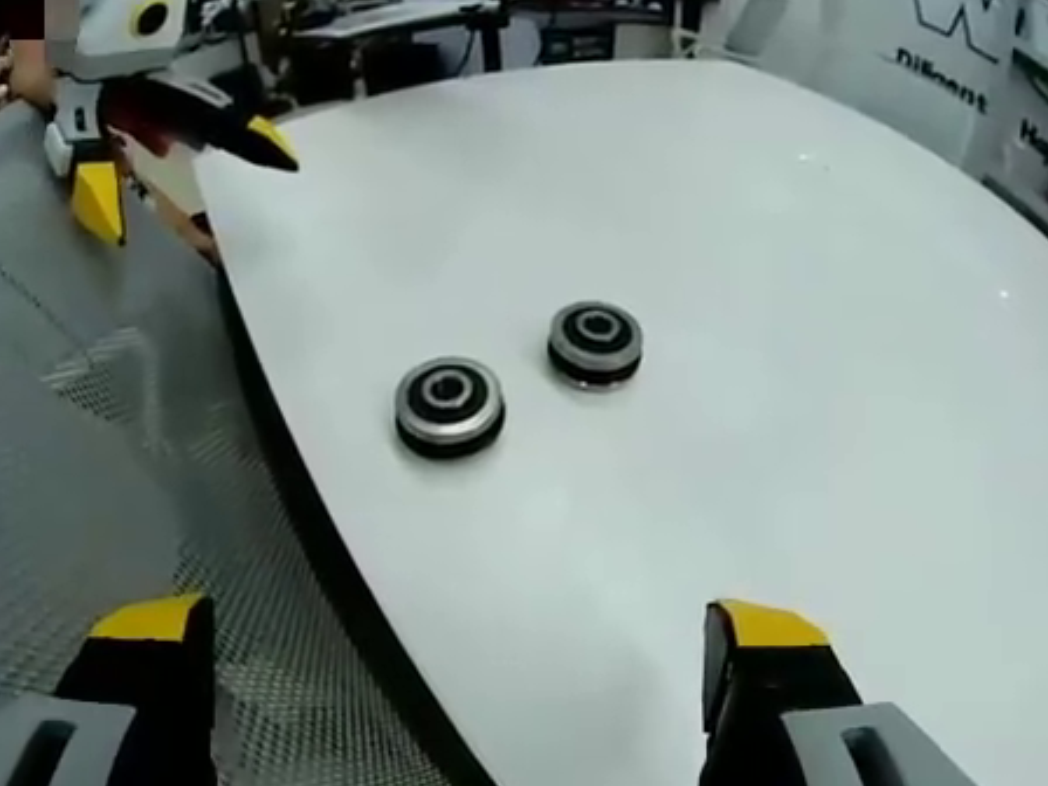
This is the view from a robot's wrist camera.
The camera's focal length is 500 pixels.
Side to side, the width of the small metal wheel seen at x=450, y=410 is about 4.2 centimeters.
